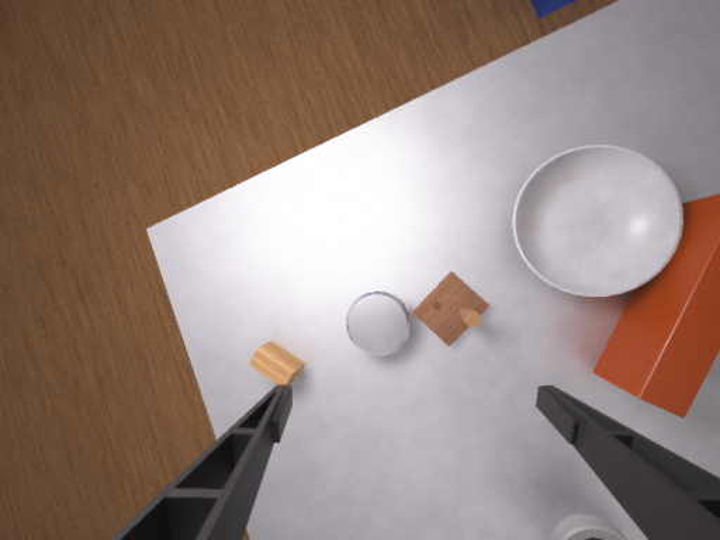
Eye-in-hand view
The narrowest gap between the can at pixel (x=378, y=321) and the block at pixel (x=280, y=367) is 8.6 centimetres.
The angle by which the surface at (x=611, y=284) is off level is 57°.
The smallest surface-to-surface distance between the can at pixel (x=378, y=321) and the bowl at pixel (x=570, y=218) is 15.1 centimetres.
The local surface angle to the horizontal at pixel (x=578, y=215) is 0°.
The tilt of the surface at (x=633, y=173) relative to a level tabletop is 54°.
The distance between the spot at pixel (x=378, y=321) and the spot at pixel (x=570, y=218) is 27.5 centimetres.
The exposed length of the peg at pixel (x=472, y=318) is 5.2 centimetres.
